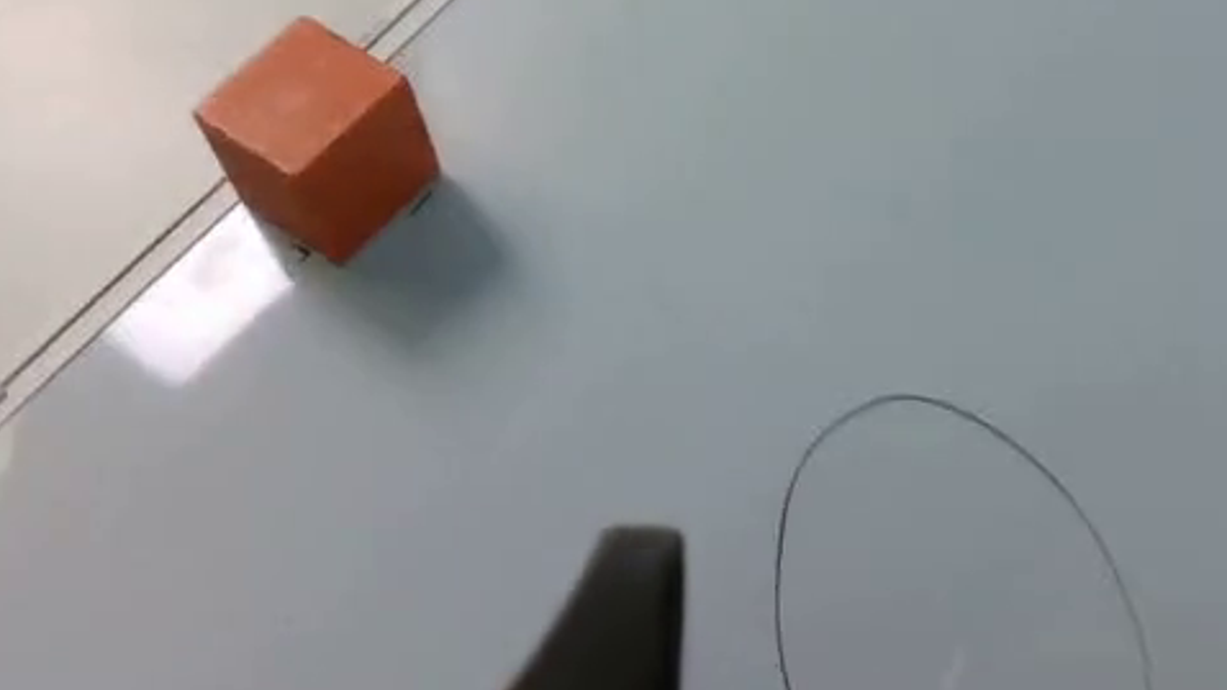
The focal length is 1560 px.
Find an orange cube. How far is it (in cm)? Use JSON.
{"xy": [317, 129], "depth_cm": 48.6}
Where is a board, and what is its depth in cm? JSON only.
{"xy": [994, 203], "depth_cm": 52.9}
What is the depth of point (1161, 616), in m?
0.446
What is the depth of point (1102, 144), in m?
0.542
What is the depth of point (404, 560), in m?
0.462
